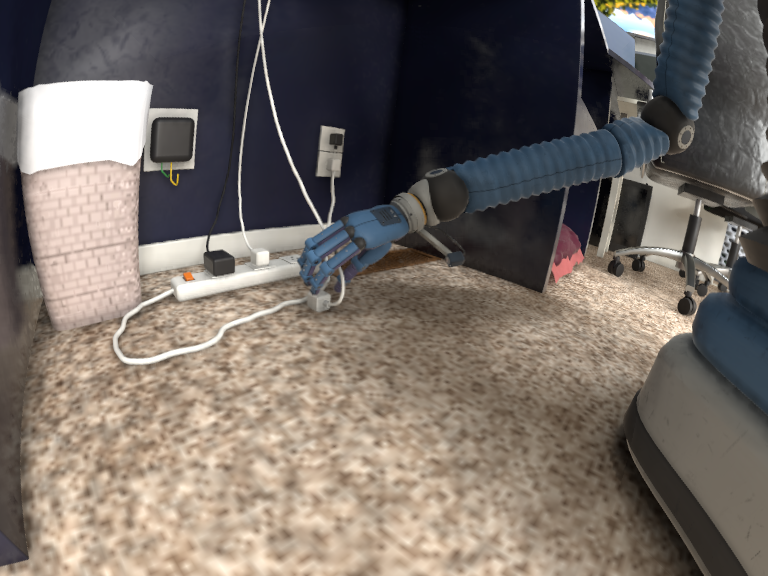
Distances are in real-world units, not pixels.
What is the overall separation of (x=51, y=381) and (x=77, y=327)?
0.140 meters

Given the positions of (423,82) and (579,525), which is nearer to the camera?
(579,525)

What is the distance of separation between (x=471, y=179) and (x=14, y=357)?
667 millimetres

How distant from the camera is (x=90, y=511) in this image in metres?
0.143

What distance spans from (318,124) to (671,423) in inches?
34.95

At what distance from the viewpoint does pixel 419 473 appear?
0.255m

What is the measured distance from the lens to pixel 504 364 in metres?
0.437

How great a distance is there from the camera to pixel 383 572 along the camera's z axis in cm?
16.6

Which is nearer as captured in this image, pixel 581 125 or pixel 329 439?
pixel 329 439

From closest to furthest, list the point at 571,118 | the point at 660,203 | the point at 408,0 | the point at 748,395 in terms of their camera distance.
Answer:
the point at 748,395, the point at 571,118, the point at 408,0, the point at 660,203

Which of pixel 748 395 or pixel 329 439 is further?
pixel 329 439

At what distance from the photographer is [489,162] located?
48.7 cm

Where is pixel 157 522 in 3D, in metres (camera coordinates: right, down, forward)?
(-0.163, 0.169, 0.161)

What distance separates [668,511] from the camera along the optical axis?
0.164m

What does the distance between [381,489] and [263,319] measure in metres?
0.322

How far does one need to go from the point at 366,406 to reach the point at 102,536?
0.277 m

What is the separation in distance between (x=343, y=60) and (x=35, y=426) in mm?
964

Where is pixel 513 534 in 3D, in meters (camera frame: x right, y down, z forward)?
(0.099, 0.188, 0.195)

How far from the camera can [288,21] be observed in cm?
59.5

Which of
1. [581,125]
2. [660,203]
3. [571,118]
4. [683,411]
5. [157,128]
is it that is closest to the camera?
[683,411]

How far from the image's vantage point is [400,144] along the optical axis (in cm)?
94.8

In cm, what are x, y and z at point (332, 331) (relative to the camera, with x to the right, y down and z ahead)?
(-7.4, 6.2, 47.4)

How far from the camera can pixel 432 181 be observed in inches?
19.58
